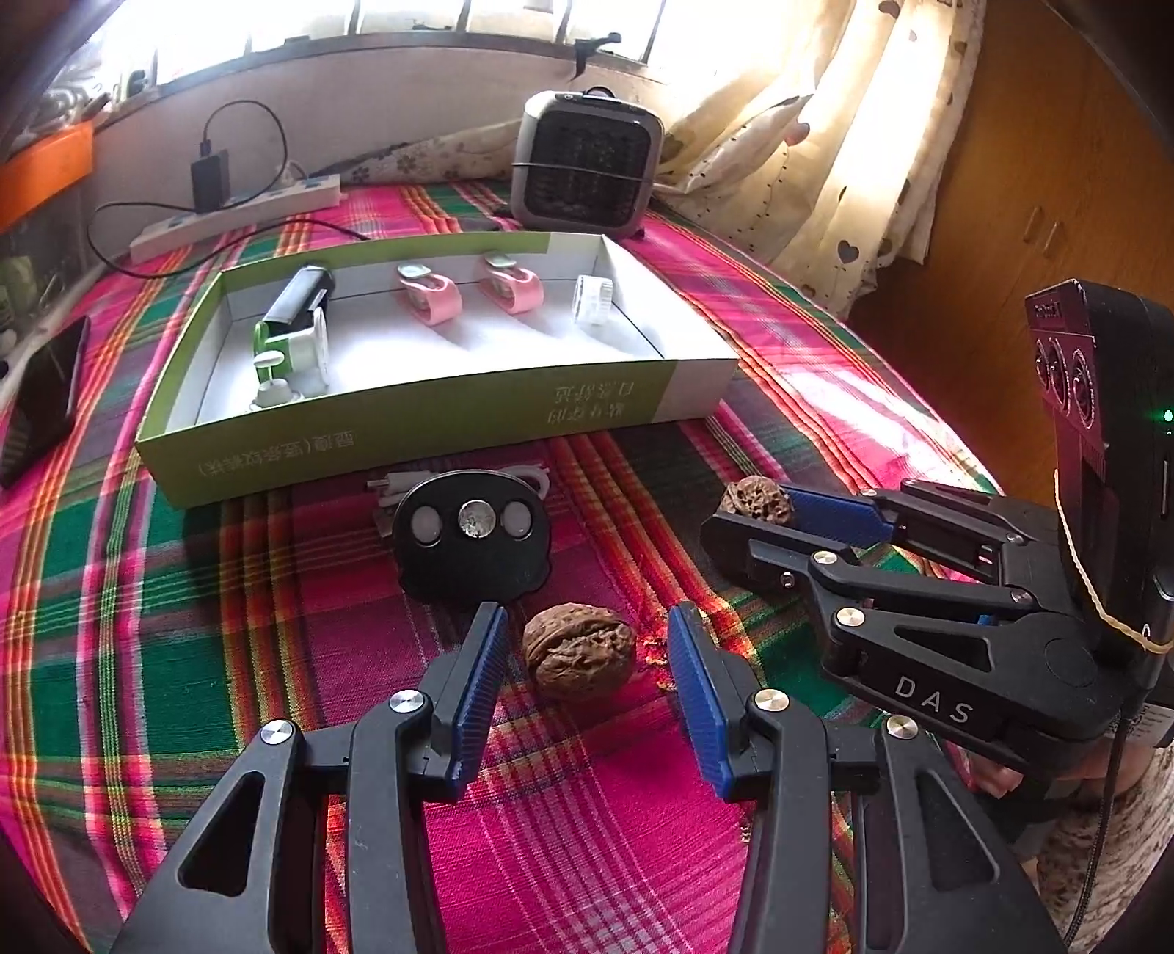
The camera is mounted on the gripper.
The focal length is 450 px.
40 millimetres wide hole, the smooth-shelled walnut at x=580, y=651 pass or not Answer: yes
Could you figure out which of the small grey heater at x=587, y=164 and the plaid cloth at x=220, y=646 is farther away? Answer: the small grey heater
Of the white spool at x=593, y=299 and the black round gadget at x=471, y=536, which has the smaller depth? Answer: the black round gadget
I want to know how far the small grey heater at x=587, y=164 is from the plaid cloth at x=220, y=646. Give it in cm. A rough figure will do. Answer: 39 centimetres
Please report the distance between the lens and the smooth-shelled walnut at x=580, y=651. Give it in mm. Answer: 104 millimetres
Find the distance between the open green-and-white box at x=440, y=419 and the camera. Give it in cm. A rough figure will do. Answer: 15 centimetres
